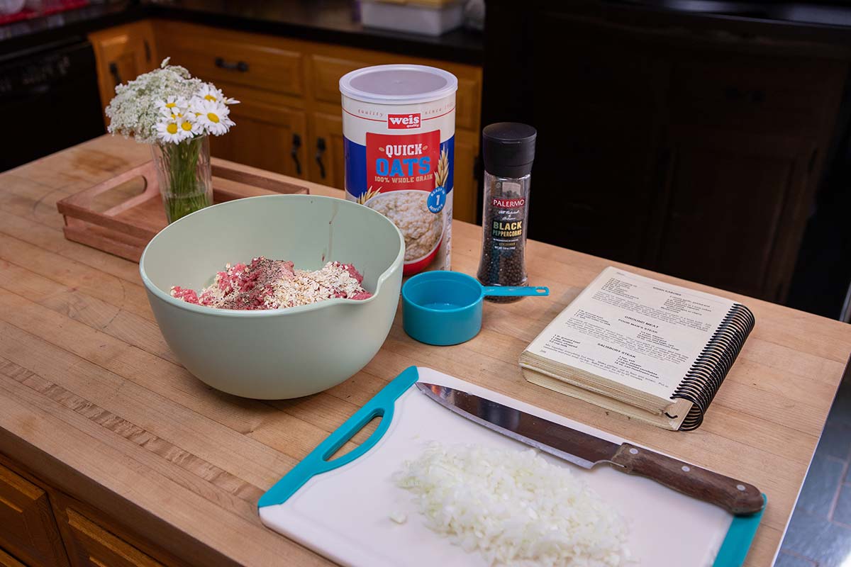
<question>What's the z-distance of the chef's knife @ <598, 451> from the camera?
(A) 0.691 metres
(B) 2.212 metres
(C) 1.018 metres
(D) 1.501 metres</question>
<answer>C</answer>
<question>Range to the mint green mixing bowl @ <289, 329>?
(A) 0.570 metres
(B) 1.009 metres</question>
<answer>B</answer>
<question>The raw ground meat @ <275, 286> is how far from the camera?
(A) 1.125 metres
(B) 0.628 metres</question>
<answer>A</answer>
<question>ok so the wooden tray @ <148, 205> and the spiral bound cookbook @ <641, 349>, which one is further away from the camera in this shot
(A) the wooden tray
(B) the spiral bound cookbook</question>
<answer>A</answer>
